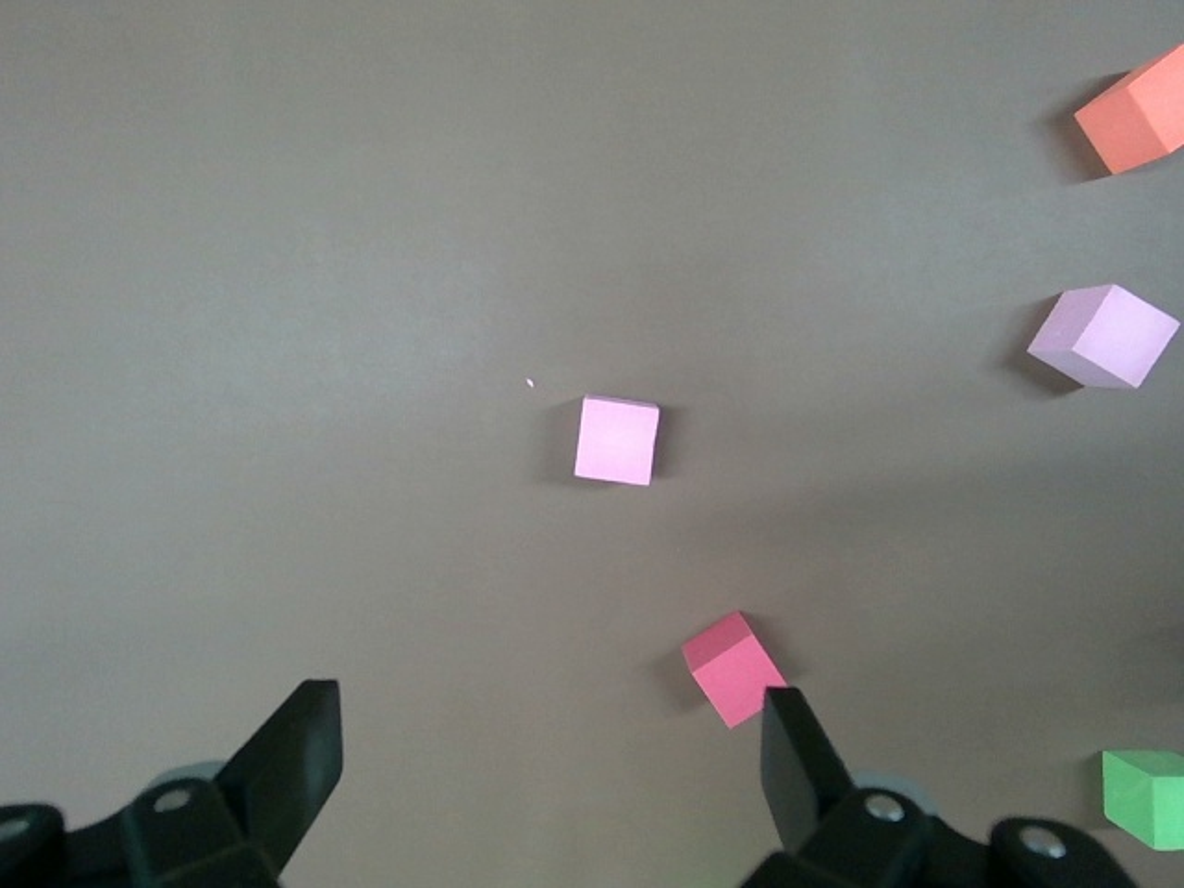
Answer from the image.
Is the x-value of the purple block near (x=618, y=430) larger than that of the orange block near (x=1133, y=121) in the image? no
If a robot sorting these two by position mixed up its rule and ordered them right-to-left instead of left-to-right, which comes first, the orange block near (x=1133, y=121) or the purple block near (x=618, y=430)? the orange block
